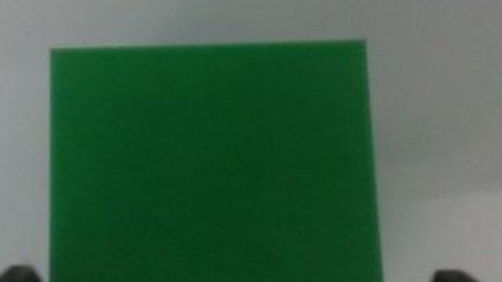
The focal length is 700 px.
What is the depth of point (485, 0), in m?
0.165
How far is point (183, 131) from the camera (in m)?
0.110
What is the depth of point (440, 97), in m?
0.162
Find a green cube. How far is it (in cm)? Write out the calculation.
Location: (217, 256)
Endpoints: (52, 213), (374, 204)
Span in pixels = sqrt((374 - 52)^2 + (213 - 204)^2) = 322 px
Physical span ≈ 4.9 cm
Distance = focal length * physical span / span in pixels = 700 * 4.9 / 322 = 10.7 cm
